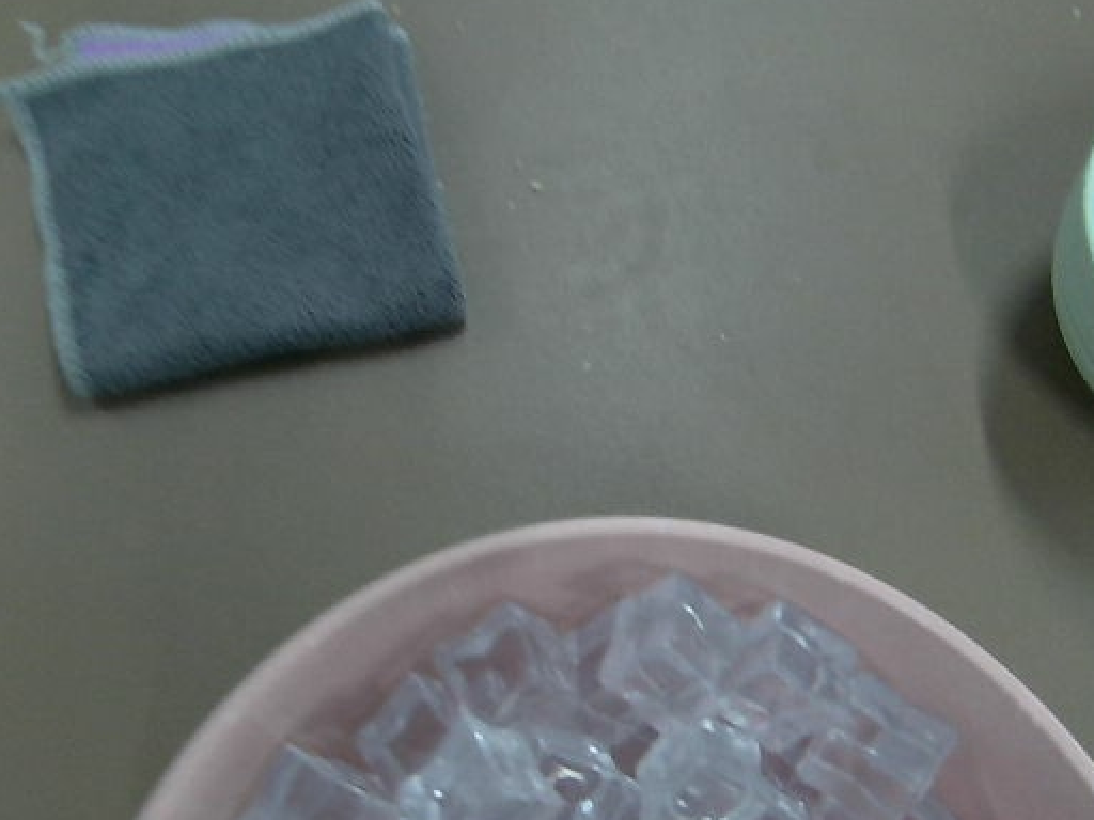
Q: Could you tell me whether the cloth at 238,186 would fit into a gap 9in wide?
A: Yes
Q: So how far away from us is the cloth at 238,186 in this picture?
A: ~31.9cm
